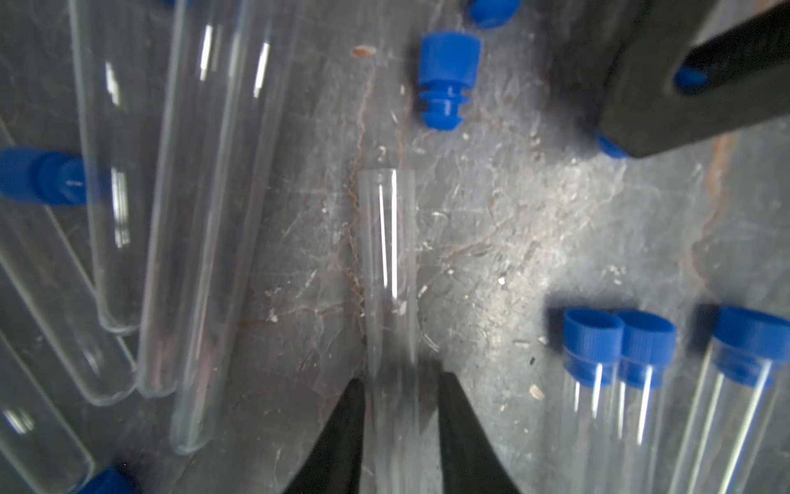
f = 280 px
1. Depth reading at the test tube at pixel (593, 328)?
Measured from the camera, the test tube at pixel (593, 328) is 3.2 inches away.
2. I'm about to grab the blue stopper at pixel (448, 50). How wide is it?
The real-world width of the blue stopper at pixel (448, 50) is close to 0.6 inches.
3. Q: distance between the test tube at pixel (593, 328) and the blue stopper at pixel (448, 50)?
As the crow flies, the test tube at pixel (593, 328) to the blue stopper at pixel (448, 50) is 3.2 inches.
